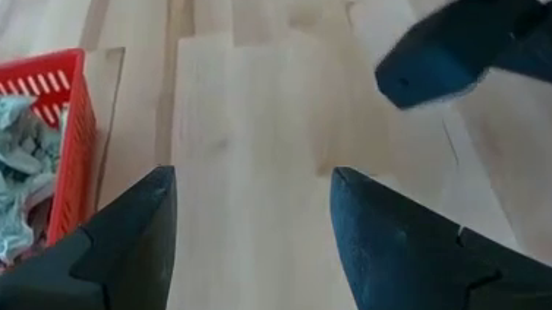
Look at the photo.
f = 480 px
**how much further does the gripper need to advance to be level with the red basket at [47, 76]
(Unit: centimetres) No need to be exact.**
20 centimetres

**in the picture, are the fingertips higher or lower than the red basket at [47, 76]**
lower

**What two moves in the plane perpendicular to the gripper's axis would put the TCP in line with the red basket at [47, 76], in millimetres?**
left: 118 millimetres, down: 32 millimetres

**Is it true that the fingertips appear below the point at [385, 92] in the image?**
yes

